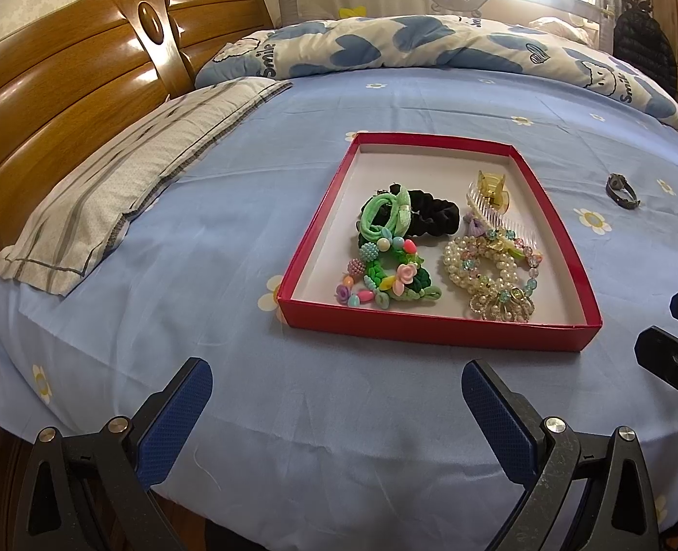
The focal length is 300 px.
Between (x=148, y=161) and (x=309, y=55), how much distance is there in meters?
0.611

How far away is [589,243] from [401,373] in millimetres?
235

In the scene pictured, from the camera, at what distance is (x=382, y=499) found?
11.8cm

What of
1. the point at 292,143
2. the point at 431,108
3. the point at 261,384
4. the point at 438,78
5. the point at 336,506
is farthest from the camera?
the point at 438,78

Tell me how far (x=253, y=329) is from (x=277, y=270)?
57 millimetres

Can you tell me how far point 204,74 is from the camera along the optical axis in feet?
2.329

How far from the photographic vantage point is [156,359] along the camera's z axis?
7.37 inches

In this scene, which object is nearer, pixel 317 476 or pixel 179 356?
pixel 317 476

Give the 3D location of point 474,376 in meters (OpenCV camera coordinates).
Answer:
(0.051, 0.038, 0.099)

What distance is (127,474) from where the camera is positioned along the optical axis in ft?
0.148

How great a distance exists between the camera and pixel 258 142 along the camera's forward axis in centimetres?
44.6

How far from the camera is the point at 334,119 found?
47.2cm

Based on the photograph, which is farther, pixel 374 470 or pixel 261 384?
pixel 261 384

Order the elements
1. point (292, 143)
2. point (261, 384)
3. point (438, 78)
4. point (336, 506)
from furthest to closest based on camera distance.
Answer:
point (438, 78)
point (292, 143)
point (261, 384)
point (336, 506)

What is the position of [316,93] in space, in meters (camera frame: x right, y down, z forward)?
(-0.052, -0.430, 0.613)

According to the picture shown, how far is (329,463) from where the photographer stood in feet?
0.441

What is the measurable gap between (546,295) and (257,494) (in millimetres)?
232

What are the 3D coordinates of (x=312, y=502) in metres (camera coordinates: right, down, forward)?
(-0.013, 0.117, 0.121)

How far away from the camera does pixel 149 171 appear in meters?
0.375

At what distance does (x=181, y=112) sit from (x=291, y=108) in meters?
0.244

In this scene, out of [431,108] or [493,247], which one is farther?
[431,108]

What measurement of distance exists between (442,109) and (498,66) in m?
0.474

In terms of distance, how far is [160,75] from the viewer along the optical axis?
686 mm
